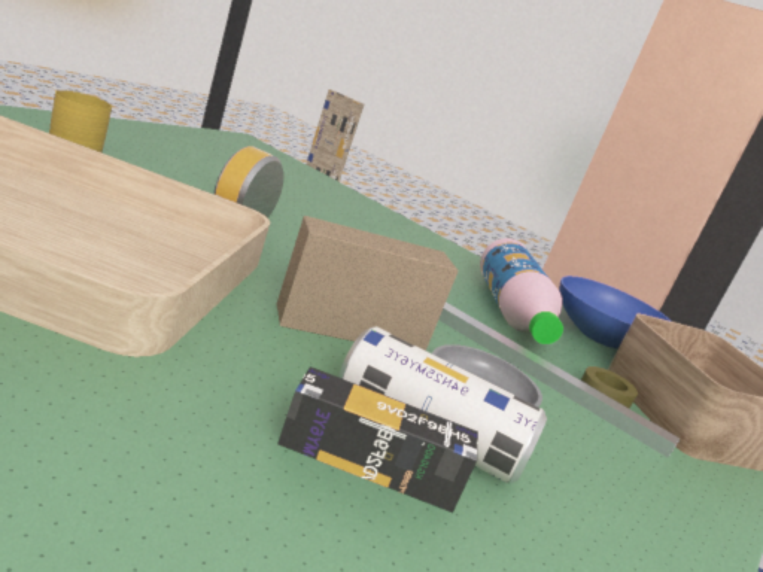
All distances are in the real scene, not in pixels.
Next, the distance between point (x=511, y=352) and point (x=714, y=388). 0.171 meters
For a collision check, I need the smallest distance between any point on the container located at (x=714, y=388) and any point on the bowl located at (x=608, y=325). 0.019 meters
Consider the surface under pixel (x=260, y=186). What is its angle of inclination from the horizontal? 90°
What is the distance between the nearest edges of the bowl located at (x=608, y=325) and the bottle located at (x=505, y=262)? 0.019 meters
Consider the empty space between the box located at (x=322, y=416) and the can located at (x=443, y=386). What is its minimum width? 0.009 meters
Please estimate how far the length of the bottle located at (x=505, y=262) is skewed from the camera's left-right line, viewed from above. 87°
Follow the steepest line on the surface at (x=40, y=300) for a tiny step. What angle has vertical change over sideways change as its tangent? 90°
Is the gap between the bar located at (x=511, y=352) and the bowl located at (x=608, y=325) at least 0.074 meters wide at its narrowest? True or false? true
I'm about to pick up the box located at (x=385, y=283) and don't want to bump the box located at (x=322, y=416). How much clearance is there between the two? 0.126 meters
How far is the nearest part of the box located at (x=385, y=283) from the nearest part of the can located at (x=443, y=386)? 0.060 meters
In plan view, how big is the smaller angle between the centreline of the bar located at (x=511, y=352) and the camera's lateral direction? 37°
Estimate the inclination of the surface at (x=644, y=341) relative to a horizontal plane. 90°
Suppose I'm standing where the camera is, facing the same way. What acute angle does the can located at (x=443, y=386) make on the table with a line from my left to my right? 23°
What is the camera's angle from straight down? 70°
